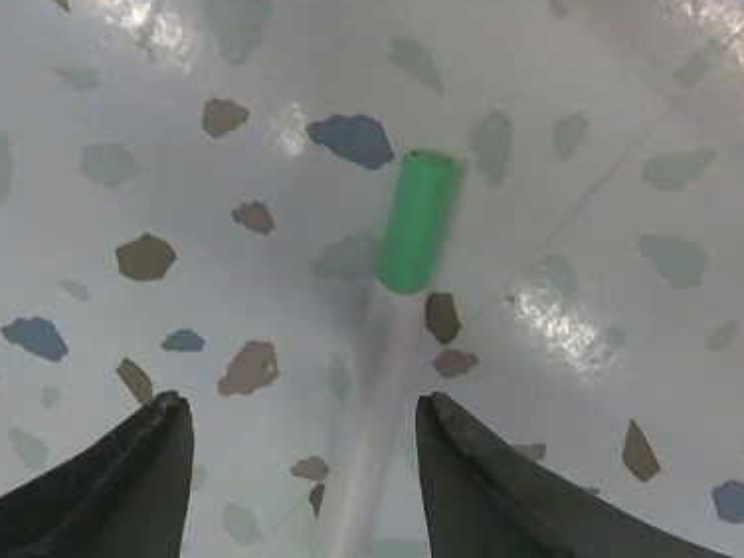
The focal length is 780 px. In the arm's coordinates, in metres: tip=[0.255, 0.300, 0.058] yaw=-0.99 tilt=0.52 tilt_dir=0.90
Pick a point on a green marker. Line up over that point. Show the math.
Green marker: pixel (432, 175)
Going straight down, the gripper lands at: (337, 316)
Error right in the image: about 0.021 m
Error up in the image: about 0.038 m
Image right, in the arm's axes = (cos(yaw), sin(yaw)) = (cos(-0.99), sin(-0.99)) = (0.549, -0.836)
Image up, in the arm's axes = (-sin(yaw), cos(yaw)) = (0.836, 0.549)
Move = error right * image right + error up * image up = 0.021 * (0.549, -0.836) + 0.038 * (0.836, 0.549) = (0.043, 0.003) m
Target = tip + move = (0.255, 0.300) + (0.043, 0.003) = (0.298, 0.303) m
Length of the move = sqrt(0.043^2 + 0.003^2) = 0.043 m
Lined up before the move (within 0.02 m)? 0.043 >= 0.02, so no
